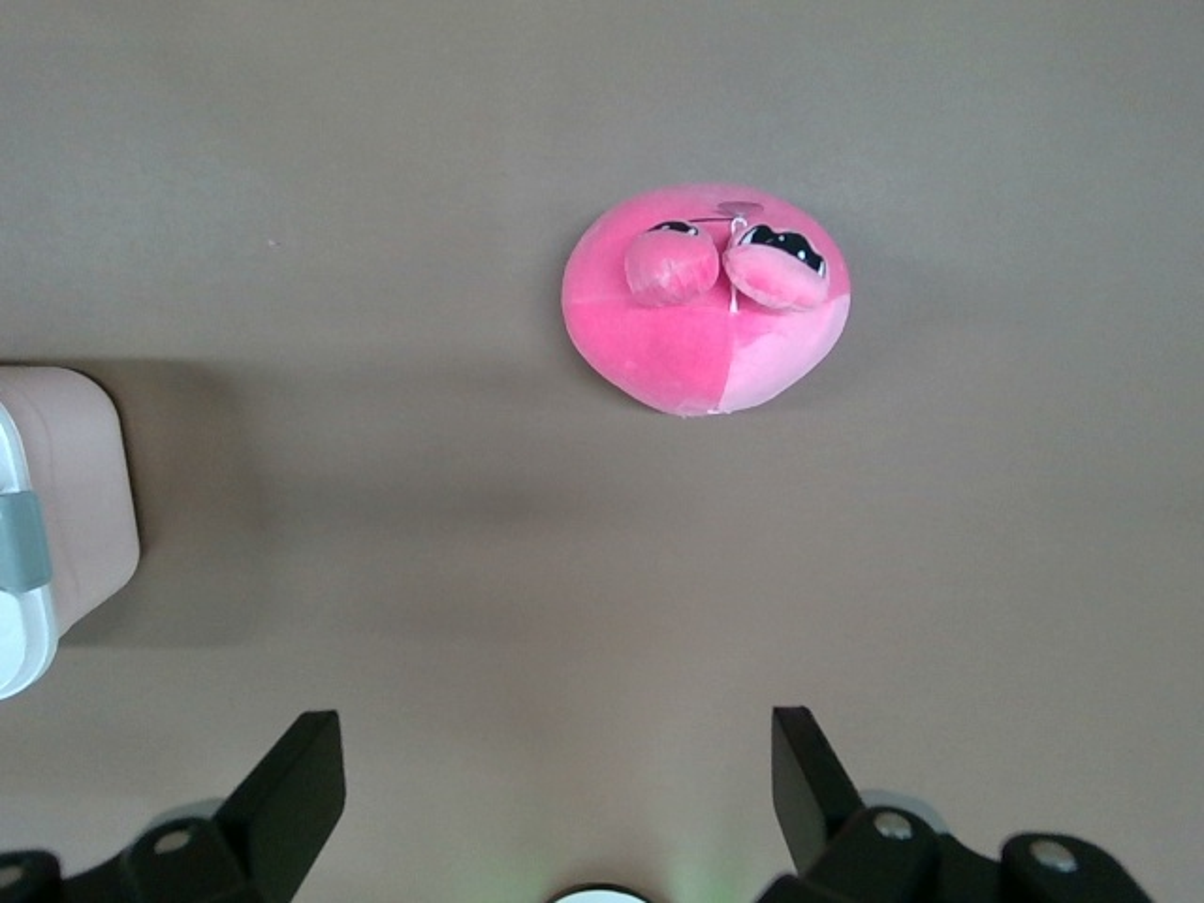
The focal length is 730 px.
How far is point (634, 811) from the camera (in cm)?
67.2
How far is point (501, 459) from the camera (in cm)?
59.4
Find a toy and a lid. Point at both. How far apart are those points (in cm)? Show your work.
Toy: pixel (704, 300), depth ≈ 40.6 cm
Lid: pixel (27, 602), depth ≈ 47.8 cm
Difference across the image ≈ 47.6 cm
Depth difference = 47.8 − 40.6 = 7.2 cm
Total distance = √(difference across the image² + depth difference²) = √(47.6² + 7.2²) = 48.1 cm
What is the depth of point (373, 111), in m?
0.534
